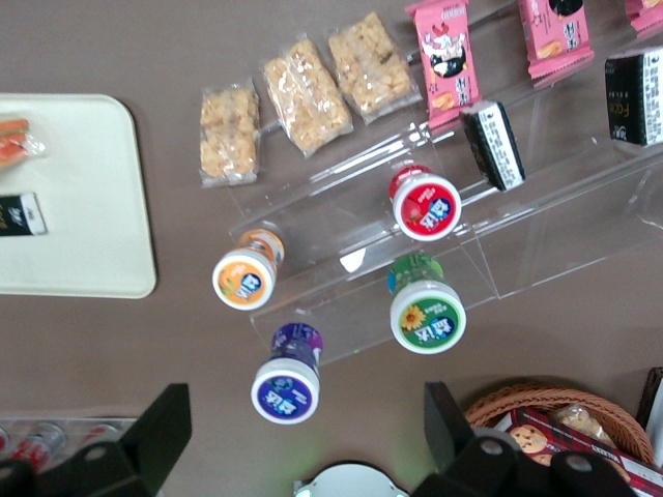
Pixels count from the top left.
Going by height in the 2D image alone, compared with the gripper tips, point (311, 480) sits lower.
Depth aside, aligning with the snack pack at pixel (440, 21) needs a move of 108mm right and 240mm up.
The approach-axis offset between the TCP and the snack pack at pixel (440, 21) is 254mm.
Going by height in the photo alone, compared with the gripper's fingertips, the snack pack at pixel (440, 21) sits higher.
